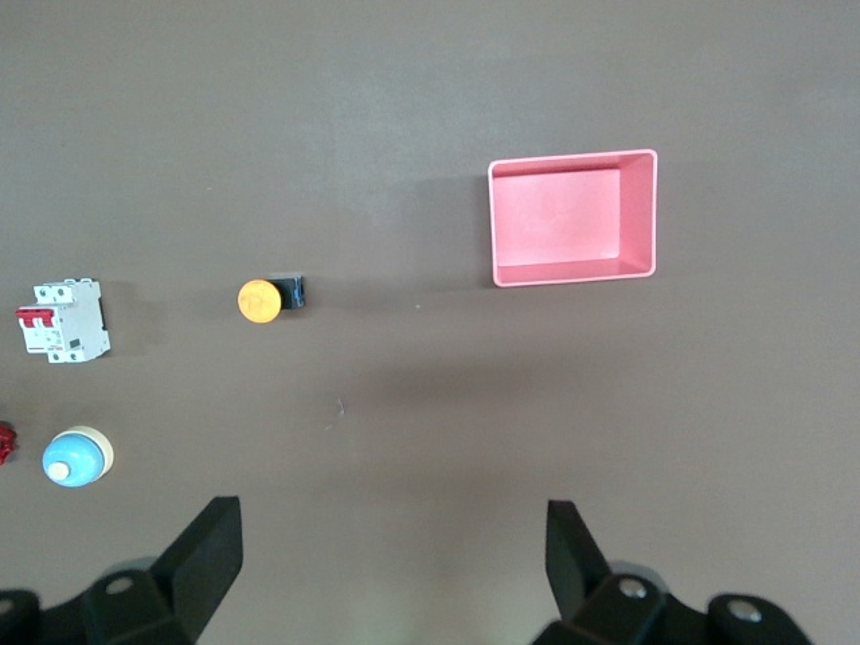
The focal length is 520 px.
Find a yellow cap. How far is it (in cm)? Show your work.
Position in the image: (258, 296)
Edge pixels: (238, 301), (281, 301)
Span in the image = 281 - 238 = 43 px
Physical span ≈ 3.8 cm
Distance = focal length * physical span / span in the image = 520 * 3.8 / 43 = 46.0 cm
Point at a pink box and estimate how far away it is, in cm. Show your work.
Position in the image: (571, 215)
Edge pixels: (492, 224), (654, 212)
Span in the image = sqrt((654 - 492)^2 + (224 - 212)^2) = 162 px
Physical span ≈ 15.0 cm
Distance = focal length * physical span / span in the image = 520 * 15.0 / 162 = 48.1 cm
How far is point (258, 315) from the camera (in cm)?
46.2
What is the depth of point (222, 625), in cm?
63.2
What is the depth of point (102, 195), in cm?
51.7
